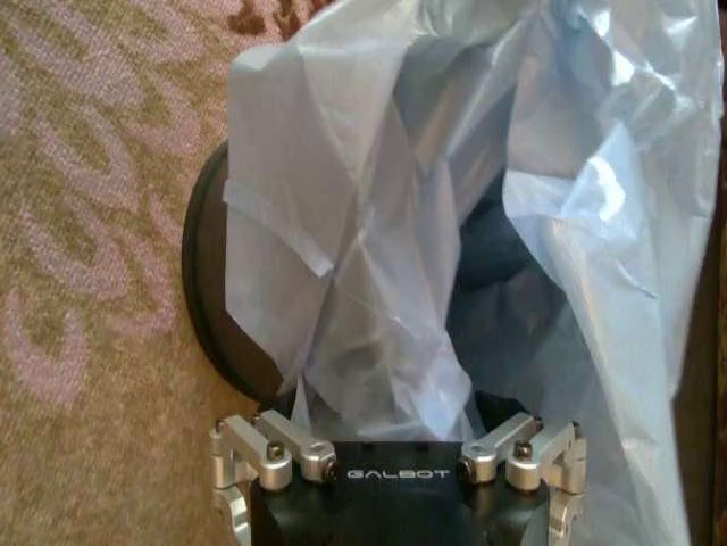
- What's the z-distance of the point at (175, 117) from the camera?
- 13.0 inches.
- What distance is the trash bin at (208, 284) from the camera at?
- 12.6 inches.
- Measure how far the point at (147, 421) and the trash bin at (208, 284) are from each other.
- 4.0 inches.
